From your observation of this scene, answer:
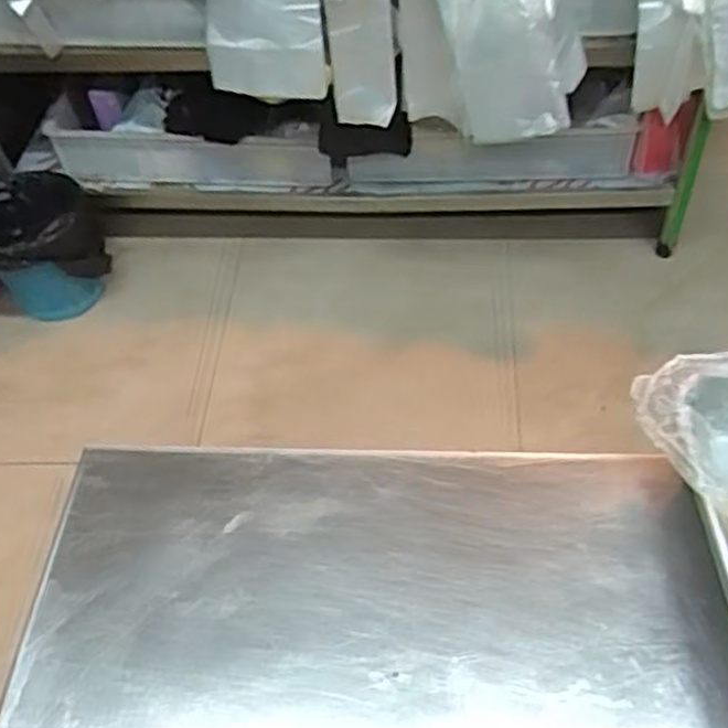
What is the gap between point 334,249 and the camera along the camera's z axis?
1.886 m

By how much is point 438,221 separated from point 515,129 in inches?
19.98

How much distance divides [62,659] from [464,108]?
46.73 inches

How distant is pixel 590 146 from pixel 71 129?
1070mm

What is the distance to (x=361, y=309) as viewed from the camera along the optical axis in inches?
71.31

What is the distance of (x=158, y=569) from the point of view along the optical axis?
43.8 centimetres

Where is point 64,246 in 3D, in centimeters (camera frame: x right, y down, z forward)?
(-59.4, -23.1, 166.2)

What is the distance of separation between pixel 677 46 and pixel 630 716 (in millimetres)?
1214

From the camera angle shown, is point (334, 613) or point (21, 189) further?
point (21, 189)

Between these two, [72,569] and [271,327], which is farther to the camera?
[271,327]

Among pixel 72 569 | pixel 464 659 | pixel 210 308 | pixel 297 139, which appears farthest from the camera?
pixel 210 308

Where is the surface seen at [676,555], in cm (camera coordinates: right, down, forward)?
(16.6, 10.1, 41.9)

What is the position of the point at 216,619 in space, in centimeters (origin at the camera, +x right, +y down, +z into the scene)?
(-7.6, 13.3, 41.8)

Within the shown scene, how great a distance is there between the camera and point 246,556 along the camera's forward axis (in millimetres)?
439

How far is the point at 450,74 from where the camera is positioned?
1329 millimetres

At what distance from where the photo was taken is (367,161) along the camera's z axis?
5.561 feet

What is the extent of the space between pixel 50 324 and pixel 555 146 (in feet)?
3.726

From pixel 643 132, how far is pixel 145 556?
4.611 ft

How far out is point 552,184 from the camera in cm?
168.9

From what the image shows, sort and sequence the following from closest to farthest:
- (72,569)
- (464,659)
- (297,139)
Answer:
(464,659)
(72,569)
(297,139)

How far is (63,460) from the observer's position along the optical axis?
5.125 feet

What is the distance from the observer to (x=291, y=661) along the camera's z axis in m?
0.401

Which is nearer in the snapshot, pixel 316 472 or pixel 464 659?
pixel 464 659
